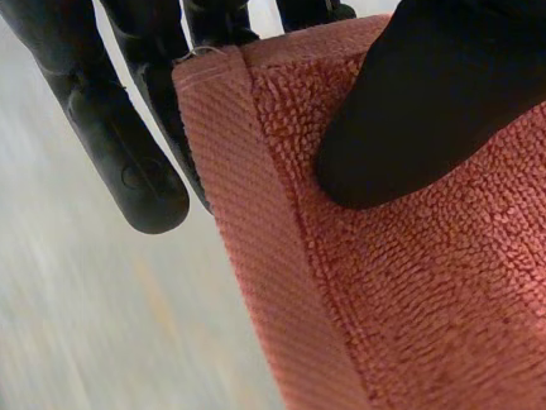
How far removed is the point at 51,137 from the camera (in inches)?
27.75

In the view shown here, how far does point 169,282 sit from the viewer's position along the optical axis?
586 mm

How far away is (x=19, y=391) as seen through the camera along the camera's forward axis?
56.1 centimetres

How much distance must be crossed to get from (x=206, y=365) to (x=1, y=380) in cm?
24.4

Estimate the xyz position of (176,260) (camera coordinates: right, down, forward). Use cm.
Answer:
(-11.5, 6.6, 59.6)

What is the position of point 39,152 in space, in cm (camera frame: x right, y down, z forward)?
(-32.3, -7.2, 69.8)

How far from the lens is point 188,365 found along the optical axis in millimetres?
542

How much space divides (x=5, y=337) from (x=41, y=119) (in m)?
0.309

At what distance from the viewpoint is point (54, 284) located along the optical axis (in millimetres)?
610

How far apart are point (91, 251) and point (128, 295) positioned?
0.080m

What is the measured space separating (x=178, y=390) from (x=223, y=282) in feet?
0.416

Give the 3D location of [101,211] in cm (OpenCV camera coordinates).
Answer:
(-21.9, 0.9, 64.1)

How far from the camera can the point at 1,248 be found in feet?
2.113

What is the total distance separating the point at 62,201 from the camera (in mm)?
658

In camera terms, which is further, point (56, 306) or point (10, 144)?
point (10, 144)

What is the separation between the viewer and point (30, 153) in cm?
70.0

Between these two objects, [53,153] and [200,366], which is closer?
[200,366]

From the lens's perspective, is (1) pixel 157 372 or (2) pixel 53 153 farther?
(2) pixel 53 153

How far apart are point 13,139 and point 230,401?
0.484 metres

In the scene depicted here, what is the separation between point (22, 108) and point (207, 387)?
0.495 m

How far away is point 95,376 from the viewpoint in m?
0.555
